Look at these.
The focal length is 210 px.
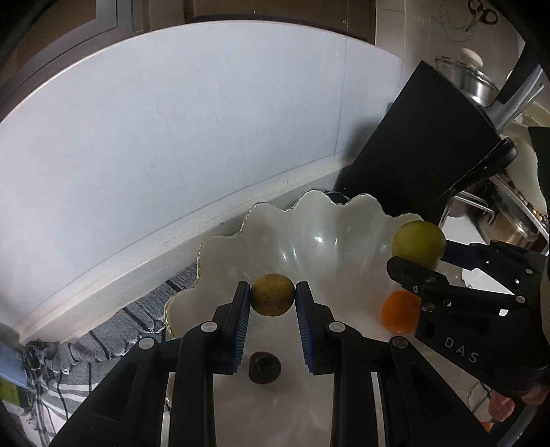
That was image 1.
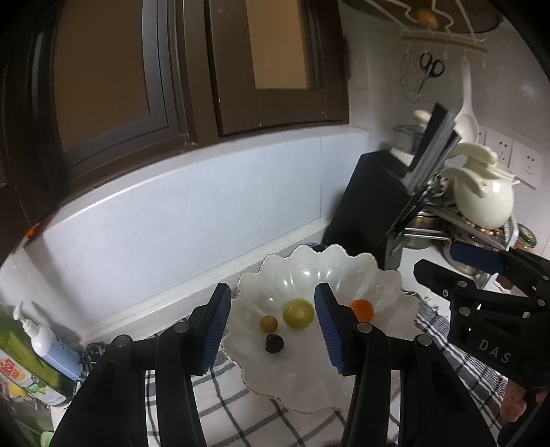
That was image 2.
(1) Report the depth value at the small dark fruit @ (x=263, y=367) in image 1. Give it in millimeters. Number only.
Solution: 142
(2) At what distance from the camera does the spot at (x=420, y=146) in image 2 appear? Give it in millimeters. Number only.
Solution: 206
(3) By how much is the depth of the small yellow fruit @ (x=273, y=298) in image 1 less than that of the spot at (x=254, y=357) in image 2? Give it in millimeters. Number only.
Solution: 142
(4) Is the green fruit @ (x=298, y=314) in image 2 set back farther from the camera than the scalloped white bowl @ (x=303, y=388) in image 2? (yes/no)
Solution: Yes.
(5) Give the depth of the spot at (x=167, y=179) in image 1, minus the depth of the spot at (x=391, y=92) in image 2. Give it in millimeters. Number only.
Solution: -232
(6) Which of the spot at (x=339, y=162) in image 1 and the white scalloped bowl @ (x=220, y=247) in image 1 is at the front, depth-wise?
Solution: white scalloped bowl @ (x=220, y=247) in image 1
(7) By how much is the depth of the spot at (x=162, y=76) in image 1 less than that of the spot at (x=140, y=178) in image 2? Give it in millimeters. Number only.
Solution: 133
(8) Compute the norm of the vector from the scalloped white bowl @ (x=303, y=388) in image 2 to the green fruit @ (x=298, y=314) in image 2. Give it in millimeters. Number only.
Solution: 114
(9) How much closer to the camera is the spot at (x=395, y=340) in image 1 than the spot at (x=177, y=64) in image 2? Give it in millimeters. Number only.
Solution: 187
